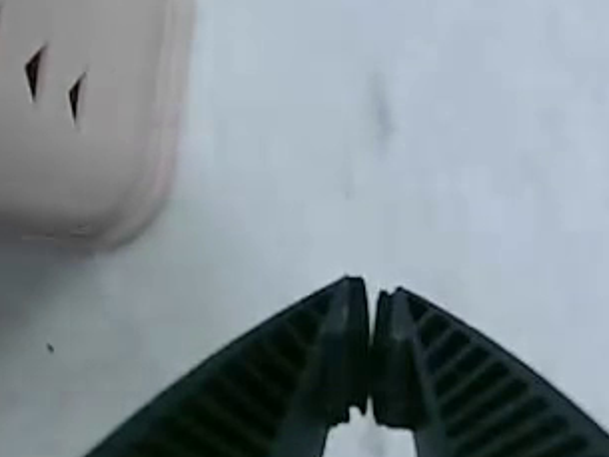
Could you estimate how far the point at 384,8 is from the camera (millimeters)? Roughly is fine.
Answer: About 213 millimetres
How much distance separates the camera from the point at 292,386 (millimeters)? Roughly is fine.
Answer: About 115 millimetres
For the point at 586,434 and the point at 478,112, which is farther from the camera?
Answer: The point at 478,112
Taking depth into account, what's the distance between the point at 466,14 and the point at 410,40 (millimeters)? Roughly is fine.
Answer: About 15 millimetres
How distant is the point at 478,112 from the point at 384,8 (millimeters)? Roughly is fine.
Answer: About 34 millimetres
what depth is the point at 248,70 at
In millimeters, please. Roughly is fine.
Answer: About 217 millimetres
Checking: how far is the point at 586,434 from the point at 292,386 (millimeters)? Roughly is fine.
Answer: About 37 millimetres
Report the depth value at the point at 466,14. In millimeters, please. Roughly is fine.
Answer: About 210 millimetres
